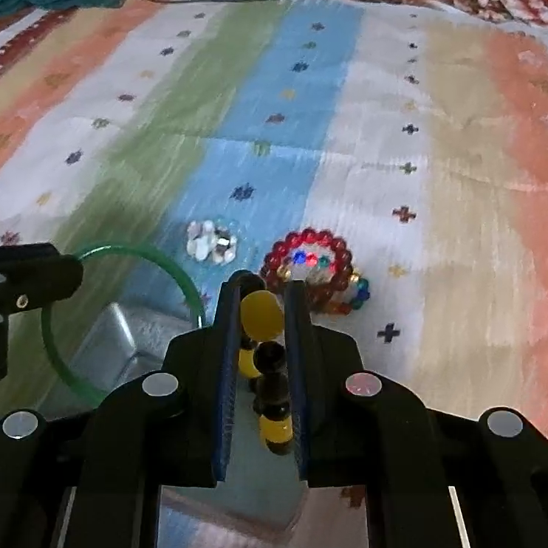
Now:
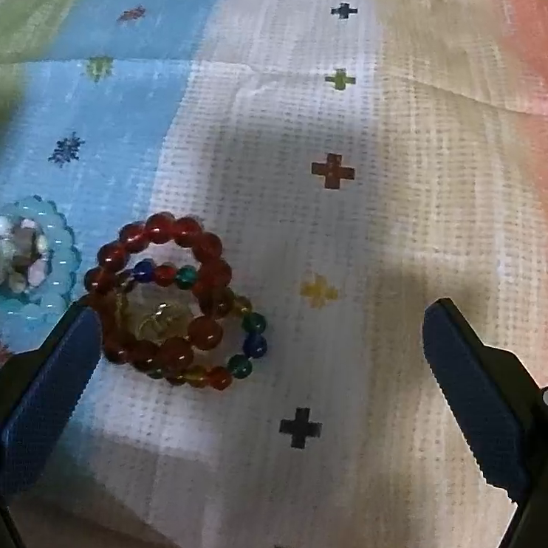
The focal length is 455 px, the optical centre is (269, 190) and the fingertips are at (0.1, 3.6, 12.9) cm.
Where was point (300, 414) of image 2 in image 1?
[388, 327]
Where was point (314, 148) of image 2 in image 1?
[393, 202]
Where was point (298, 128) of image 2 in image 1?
[384, 192]
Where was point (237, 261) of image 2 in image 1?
[354, 254]
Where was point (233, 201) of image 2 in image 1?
[350, 226]
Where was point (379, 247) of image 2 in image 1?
[429, 253]
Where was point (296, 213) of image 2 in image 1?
[384, 233]
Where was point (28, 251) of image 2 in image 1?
[222, 243]
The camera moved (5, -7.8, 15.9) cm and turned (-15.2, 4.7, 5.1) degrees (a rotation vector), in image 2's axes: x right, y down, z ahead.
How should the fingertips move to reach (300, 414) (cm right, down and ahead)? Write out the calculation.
Same point in image 1: (388, 327)
Lens distortion: significant, but it mostly cancels in the depth
With the camera's turn undone = (388, 327) rotated by (15.2, -4.7, -5.1) degrees = (351, 192)
Shift in y = 192 - 414 = -222 px
Pixels from centre = 192 - 190 = 2 px
Depth = (focal length * move down - pixels from centre * move ahead) / shift = (455 * (-7.8) - 2 * 15.9) / (-222) = (-3549 - 31.8) / (-222) = -3580.8 / (-222) = 16.1 cm
Right of the camera ≈ 1.2 cm
Down from the camera ≈ 8.7 cm
Offset = (right, down, depth) - fingertips = (1.2, 8.7, 16.1) - (0.1, 3.6, 12.9) = (1.1, 5.1, 3.2) cm
Between the fingers? no
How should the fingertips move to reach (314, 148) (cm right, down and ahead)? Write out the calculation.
Same point in image 1: (393, 202)
Lens distortion: small
With the camera's turn undone = (393, 202) rotated by (15.2, -4.7, -5.1) degrees = (352, 70)
Shift in y = 70 - 148 = -78 px
Pixels from centre = 70 - 190 = -120 px
Depth = (focal length * move down - pixels from centre * move ahead) / shift = (455 * (-7.8) - (-120) * 15.9) / (-78) = (-3549 - (-1908)) / (-78) = -1641 / (-78) = 21.0 cm
Right of the camera = (x - centre x) * depth / focal length = (314 - 269) * 21.0 / 455 = 2.1 cm
Down from the camera = (y - centre y) * depth / focal length = (148 - 190) * 21.0 / 455 = -1.9 cm
Offset = (right, down, depth) - fingertips = (2.1, -1.9, 21.0) - (0.1, 3.6, 12.9) = (2.0, -5.5, 8.1) cm
Between the fingers? no
